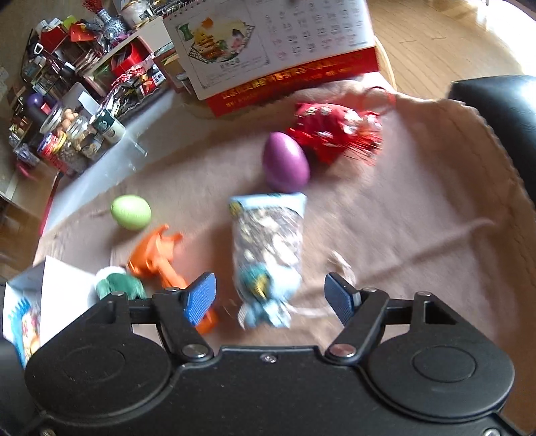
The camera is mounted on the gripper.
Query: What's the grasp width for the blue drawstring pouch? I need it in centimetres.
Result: 6 cm
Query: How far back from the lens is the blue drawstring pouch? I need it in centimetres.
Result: 20 cm
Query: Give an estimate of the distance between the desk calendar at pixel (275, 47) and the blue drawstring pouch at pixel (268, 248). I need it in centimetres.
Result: 22 cm
